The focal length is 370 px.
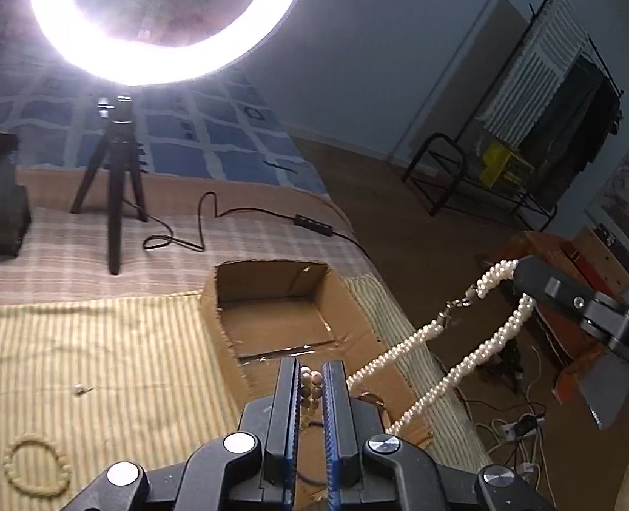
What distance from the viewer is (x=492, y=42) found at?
184.0 centimetres

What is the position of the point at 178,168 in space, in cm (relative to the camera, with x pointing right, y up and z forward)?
(-24.9, 16.3, 64.7)

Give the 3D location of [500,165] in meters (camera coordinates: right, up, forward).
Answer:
(1.105, 0.548, 1.998)

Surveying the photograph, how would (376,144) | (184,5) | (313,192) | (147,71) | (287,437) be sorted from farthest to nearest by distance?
(376,144) → (313,192) → (147,71) → (184,5) → (287,437)

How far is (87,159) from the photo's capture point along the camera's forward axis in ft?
1.82

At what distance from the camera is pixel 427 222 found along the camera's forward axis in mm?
1846

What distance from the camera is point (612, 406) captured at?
1355mm

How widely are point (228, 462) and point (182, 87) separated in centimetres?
112.0

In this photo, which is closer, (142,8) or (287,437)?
(287,437)

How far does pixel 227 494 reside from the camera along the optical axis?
0.06 metres

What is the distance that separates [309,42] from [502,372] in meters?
1.61

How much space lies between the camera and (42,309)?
31.0cm

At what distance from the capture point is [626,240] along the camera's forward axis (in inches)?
89.98

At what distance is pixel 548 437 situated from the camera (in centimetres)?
102.4

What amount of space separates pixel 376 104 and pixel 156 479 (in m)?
2.14

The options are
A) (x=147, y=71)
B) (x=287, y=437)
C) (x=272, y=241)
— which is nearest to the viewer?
(x=287, y=437)

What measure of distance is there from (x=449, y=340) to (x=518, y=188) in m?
1.53

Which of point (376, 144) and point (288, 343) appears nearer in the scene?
point (288, 343)

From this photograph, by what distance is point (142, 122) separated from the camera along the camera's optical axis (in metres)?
0.73

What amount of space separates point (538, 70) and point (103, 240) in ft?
7.02

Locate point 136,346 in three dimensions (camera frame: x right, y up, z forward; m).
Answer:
(-0.181, -0.091, 0.343)

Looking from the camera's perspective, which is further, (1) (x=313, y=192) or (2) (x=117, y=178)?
(1) (x=313, y=192)

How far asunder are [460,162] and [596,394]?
149.0cm
